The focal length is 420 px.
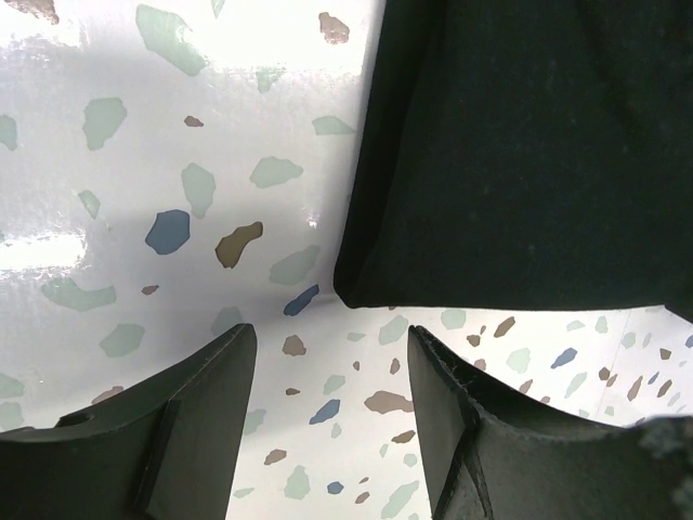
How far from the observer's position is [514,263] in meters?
0.180

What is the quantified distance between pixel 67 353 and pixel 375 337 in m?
0.111

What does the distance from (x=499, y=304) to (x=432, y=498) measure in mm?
101

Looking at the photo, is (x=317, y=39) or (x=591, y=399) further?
(x=591, y=399)

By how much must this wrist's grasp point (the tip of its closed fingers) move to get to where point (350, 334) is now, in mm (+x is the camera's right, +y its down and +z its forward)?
(7, 5, 27)

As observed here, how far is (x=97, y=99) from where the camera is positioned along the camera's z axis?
0.113m

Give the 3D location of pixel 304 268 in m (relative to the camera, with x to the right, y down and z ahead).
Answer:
(-0.018, 0.002, 0.156)

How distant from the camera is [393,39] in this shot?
137 millimetres

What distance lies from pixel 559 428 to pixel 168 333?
0.125 meters

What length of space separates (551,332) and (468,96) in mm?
142

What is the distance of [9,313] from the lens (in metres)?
0.123

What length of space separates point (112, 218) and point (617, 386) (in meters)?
0.310

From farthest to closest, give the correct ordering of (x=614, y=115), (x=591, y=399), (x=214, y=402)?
(x=591, y=399)
(x=614, y=115)
(x=214, y=402)

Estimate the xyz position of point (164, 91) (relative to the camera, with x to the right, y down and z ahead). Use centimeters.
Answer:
(-5.4, -4.9, 11.9)

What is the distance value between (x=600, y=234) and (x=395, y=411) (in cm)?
12.6

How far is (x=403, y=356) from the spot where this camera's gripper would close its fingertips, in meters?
0.056

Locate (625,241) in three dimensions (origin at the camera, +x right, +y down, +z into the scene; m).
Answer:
(0.130, -0.011, 0.200)

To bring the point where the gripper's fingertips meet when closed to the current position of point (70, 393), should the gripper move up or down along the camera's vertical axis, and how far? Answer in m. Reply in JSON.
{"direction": "down", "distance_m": 0.019}

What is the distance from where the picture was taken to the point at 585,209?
0.185 metres

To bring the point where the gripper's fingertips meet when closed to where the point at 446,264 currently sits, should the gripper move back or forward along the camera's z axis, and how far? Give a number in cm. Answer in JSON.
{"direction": "forward", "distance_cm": 2.0}

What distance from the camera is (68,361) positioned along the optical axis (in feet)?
0.441

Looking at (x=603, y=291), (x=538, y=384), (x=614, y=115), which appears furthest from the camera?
(x=538, y=384)

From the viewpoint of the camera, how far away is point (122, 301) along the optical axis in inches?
5.31

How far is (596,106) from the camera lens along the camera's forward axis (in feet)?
0.569

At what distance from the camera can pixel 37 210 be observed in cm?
11.7

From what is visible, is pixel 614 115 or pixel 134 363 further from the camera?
pixel 614 115

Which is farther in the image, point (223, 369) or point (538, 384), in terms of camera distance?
point (538, 384)
